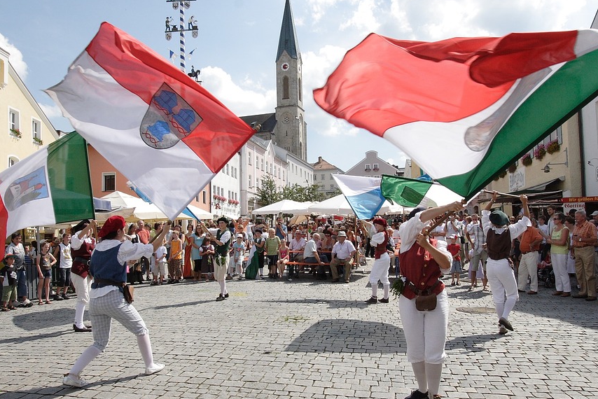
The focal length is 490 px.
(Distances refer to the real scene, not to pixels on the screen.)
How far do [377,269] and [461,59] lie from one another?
7.05 meters

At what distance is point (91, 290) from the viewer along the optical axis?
18.4 feet

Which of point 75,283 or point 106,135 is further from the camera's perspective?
point 75,283

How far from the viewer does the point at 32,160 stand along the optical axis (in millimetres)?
7224

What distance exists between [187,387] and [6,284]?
8.62 m

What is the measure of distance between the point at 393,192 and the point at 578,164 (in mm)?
14080

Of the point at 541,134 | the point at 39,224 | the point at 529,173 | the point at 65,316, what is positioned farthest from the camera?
the point at 529,173

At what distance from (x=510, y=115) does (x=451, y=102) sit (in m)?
0.55

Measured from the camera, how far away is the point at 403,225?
466 centimetres

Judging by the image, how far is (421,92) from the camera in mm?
4780

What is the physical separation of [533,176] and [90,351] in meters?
23.7

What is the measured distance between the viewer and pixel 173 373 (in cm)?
586

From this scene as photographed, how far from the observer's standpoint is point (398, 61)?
4.91 metres

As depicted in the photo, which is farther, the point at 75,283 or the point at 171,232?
the point at 171,232

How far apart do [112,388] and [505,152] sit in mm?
4656

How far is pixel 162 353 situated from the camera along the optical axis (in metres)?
6.83

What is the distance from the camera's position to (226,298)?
477 inches

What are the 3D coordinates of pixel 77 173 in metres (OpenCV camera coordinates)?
(-3.13, -0.37, 6.97)

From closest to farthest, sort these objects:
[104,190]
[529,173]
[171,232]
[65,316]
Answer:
[65,316]
[171,232]
[529,173]
[104,190]

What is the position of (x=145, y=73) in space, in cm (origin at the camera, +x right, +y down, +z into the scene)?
(-186, -152, 602)

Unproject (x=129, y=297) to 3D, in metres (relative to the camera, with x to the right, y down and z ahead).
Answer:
(-1.97, 1.15, 5.69)

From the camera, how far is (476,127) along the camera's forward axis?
176 inches

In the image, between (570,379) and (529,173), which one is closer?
(570,379)
